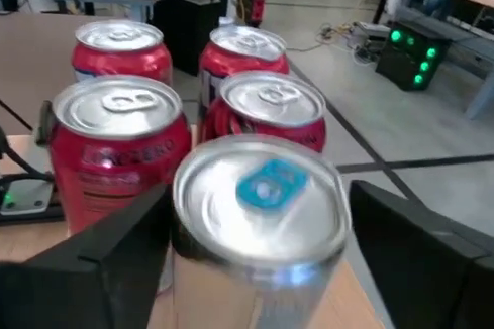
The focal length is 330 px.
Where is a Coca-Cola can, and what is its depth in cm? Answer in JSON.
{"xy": [120, 138], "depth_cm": 12.8}
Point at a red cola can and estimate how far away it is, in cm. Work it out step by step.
Pixel: (268, 103)
Opposite edges: (211, 104), (323, 114)
Size in the image = √((323 − 211)² + (114 − 104)²) = 112 px
Physical size ≈ 5.6 cm
Distance = focal length × physical size / size in the image = 330 × 5.6 / 112 = 16.5 cm
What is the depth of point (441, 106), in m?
2.701
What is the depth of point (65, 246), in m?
0.065
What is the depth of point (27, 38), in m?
1.459
